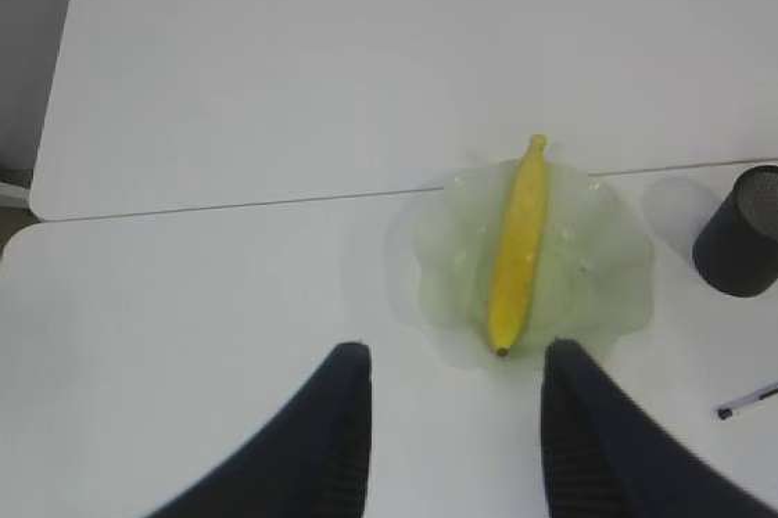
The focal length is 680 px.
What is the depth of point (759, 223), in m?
0.589
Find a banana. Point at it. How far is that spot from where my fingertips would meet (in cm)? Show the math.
Where the fingertips would meet: pixel (457, 390), depth ≈ 12.0 cm
Banana: pixel (524, 212), depth ≈ 63.2 cm
Ahead = object depth - fingertip depth = 63.2 - 12.0 = 51.2 cm
Right of the fingertips ≈ 7.2 cm
Down from the fingertips ≈ -3.0 cm
Total distance = √(ahead² + right² + down²) = √(51.2² + 7.2² + (-3.0)²) = 51.8 cm
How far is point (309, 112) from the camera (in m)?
0.743
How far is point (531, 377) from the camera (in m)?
0.596
